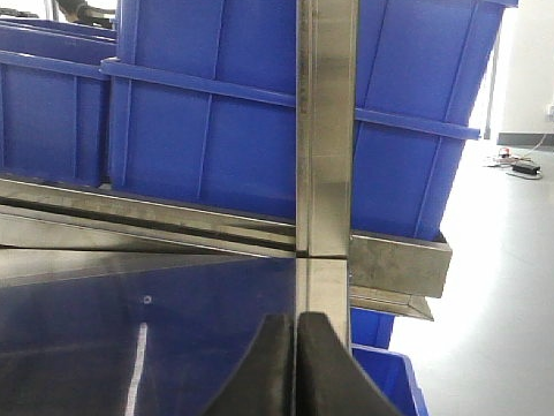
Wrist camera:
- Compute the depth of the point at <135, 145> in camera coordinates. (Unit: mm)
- Around 759 mm.
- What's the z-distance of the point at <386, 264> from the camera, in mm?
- Looks like 741 mm.
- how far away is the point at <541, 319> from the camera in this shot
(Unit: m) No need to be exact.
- Around 2.46 m.
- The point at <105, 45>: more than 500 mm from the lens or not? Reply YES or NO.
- YES
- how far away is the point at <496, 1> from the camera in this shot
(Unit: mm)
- That's 668 mm.
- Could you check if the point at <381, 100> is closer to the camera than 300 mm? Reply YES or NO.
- NO
